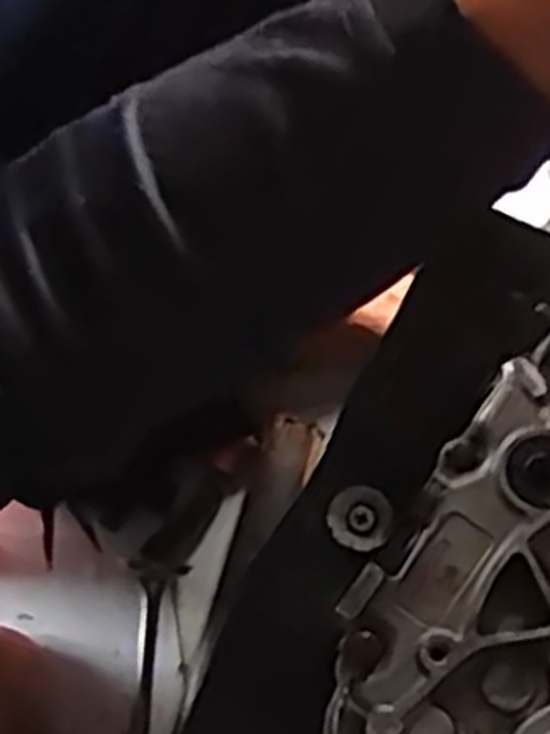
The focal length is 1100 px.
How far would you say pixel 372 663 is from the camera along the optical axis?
343mm

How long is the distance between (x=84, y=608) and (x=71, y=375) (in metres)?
0.41

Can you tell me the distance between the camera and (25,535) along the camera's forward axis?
2.252 feet

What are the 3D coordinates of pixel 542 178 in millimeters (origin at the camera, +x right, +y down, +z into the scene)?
(177, -122, 734)

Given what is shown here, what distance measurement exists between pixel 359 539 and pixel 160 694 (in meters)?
0.23

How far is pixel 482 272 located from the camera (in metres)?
0.52

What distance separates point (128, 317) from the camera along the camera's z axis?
11.02 inches

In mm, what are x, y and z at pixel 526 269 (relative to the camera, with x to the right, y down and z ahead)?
(117, -45, 513)

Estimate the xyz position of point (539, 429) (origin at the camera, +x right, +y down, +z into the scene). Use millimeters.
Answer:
(91, 21, 372)

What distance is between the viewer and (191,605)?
0.67 m

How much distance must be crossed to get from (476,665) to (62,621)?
0.38 m

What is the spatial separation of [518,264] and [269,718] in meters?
0.24

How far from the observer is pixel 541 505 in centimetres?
35.9

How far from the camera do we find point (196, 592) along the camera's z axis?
0.67 meters

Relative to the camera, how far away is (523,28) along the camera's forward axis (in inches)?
8.94

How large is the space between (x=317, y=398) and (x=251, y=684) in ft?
0.99

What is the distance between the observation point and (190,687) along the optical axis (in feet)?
2.12
